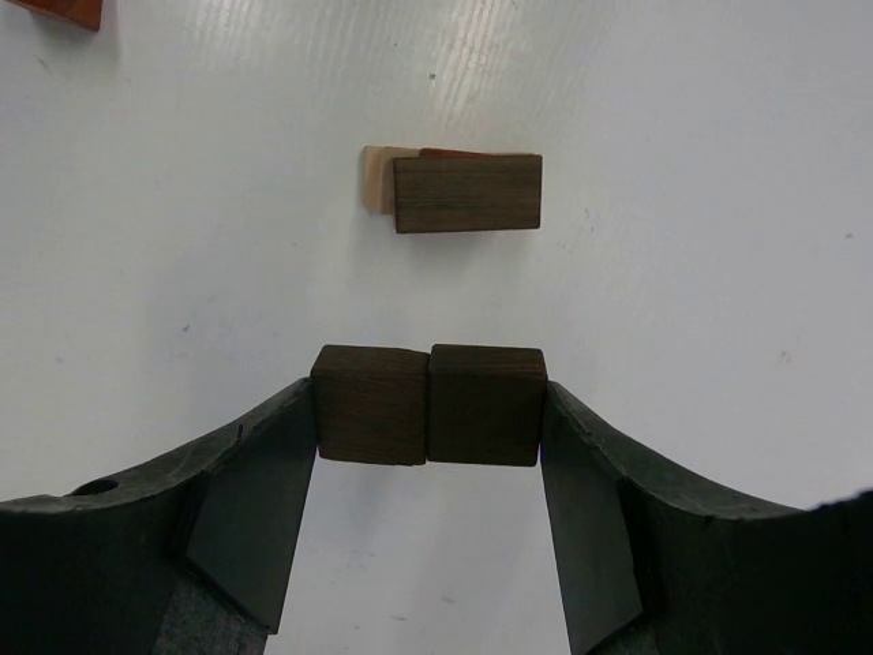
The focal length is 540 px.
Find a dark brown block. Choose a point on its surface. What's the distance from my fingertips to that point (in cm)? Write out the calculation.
Where the fingertips would meet: pixel (428, 391), depth ≈ 14.9 cm
Dark brown block: pixel (467, 191), depth ≈ 21.2 cm
Forward = object depth - fingertip depth = 21.2 - 14.9 = 6.3 cm
Right of the fingertips ≈ 1.3 cm
Down from the fingertips ≈ -7.1 cm
Total distance = √(forward² + right² + down²) = √(6.3² + 1.3² + (-7.1)²) = 9.6 cm
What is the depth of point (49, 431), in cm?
29.6
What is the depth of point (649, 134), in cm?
29.1
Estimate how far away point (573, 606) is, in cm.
10.6
